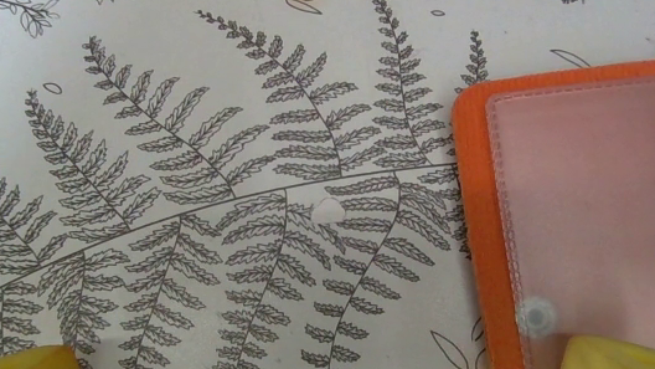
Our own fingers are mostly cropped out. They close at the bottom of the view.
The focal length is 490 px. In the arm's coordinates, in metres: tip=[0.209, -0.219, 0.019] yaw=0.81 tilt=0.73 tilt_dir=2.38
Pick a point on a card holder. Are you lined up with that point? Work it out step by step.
Card holder: pixel (604, 225)
Going straight down, the gripper lands at: (319, 362)
Offset right in the image: about 0.064 m
Offset up in the image: about 0.027 m
Image right, in the arm's axes = (cos(yaw), sin(yaw)) = (cos(0.81), sin(0.81)) = (0.689, 0.724)
Image up, in the arm's axes = (-sin(yaw), cos(yaw)) = (-0.724, 0.689)
Move = offset right * image right + offset up * image up = 0.064 * (0.689, 0.724) + 0.027 * (-0.724, 0.689) = (0.025, 0.065) m
New position = tip + move = (0.209, -0.219) + (0.025, 0.065) = (0.234, -0.154) m
Distance to move = sqrt(0.025^2 + 0.065^2) = 0.070 m
Lined up (within 0.02 m)? 0.070 >= 0.02, so no
